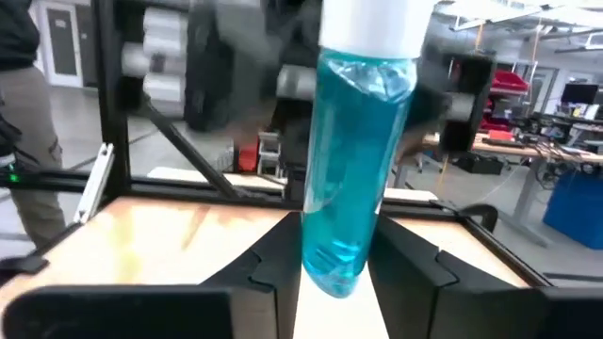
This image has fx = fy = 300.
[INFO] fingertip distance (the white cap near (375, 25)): 69 mm.
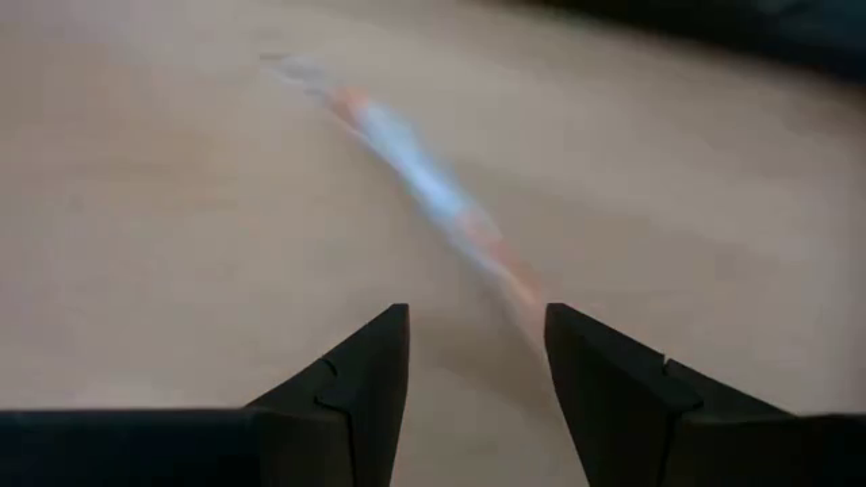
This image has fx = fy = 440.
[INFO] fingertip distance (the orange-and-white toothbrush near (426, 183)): 46 mm.
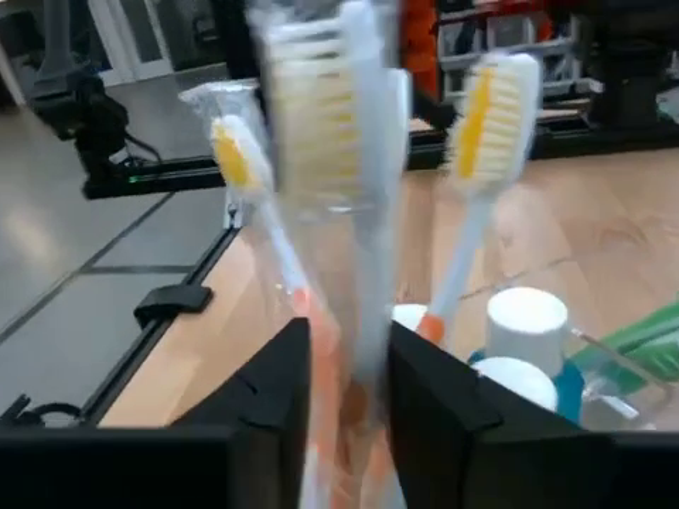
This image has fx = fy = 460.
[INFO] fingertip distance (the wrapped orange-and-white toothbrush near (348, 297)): 17 mm.
